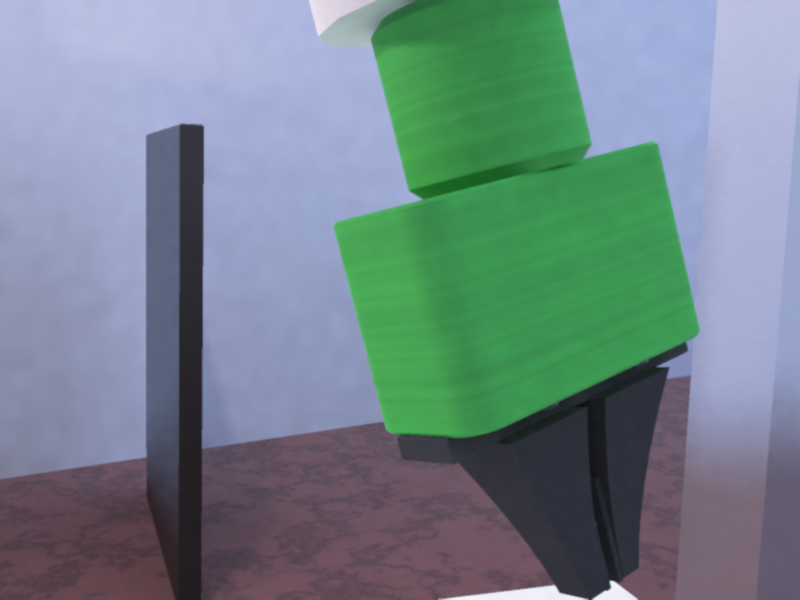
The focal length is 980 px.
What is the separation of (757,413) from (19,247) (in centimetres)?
229.1

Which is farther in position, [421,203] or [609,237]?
[609,237]

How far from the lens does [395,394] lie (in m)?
0.23

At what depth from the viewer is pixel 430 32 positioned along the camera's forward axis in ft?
0.72

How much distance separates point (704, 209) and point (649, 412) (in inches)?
45.74

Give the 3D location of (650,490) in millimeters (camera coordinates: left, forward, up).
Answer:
(-776, 3022, -590)

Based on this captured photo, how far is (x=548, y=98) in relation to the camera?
222 mm

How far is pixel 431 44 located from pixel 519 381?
0.256 ft

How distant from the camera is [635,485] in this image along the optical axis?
254 mm

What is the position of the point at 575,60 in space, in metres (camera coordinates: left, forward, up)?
(-0.742, 4.129, 1.013)

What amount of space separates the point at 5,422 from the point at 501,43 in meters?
2.99

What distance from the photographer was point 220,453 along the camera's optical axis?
3268 millimetres

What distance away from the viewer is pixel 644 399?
25.1 cm

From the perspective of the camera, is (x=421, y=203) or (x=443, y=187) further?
(x=443, y=187)

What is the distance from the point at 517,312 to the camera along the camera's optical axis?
0.710 ft

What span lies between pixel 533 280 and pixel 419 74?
0.05 meters

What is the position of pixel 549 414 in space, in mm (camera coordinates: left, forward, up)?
(-36, 234, -27)

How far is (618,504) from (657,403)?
28 millimetres

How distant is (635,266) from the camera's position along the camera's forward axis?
0.792ft

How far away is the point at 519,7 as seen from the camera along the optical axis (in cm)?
21.9
